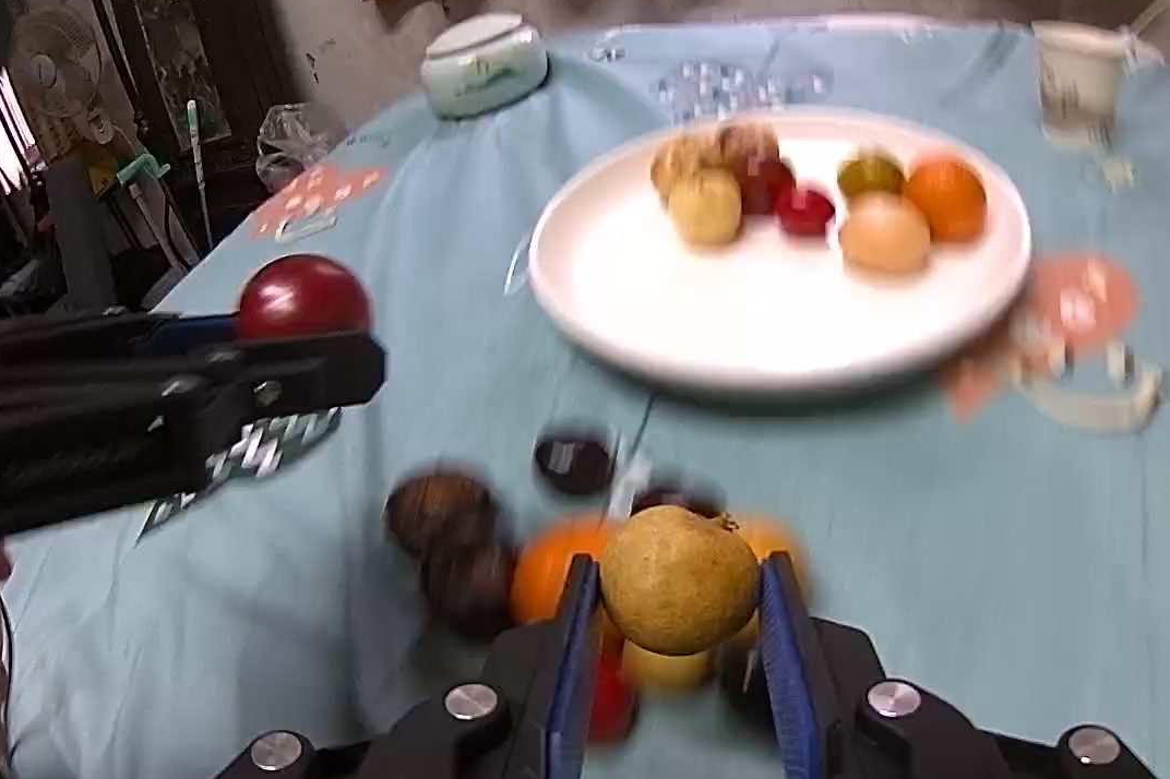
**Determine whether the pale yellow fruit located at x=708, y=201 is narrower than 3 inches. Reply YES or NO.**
YES

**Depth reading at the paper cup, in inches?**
Close to 14 inches.

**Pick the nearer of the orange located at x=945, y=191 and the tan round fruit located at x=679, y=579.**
Closer: the tan round fruit

